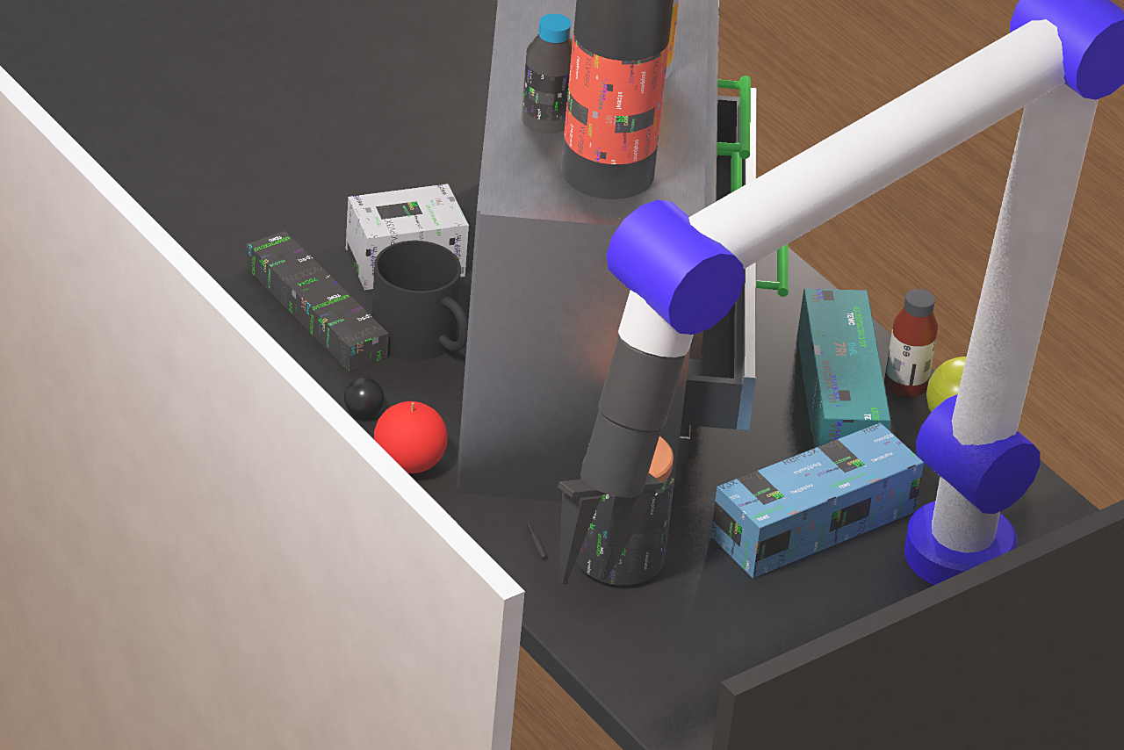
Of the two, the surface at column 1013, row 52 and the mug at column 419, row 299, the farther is the mug at column 419, row 299.
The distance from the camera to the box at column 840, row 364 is 3.80 m.
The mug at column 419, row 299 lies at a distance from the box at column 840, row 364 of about 0.43 m.
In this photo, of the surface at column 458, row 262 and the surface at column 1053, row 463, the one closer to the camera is the surface at column 458, row 262.
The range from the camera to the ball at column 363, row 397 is 3.75 m.
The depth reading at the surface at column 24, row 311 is 3.65 m.
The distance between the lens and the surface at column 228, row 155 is 4.11 m.
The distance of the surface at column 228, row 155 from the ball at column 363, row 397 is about 0.47 m.
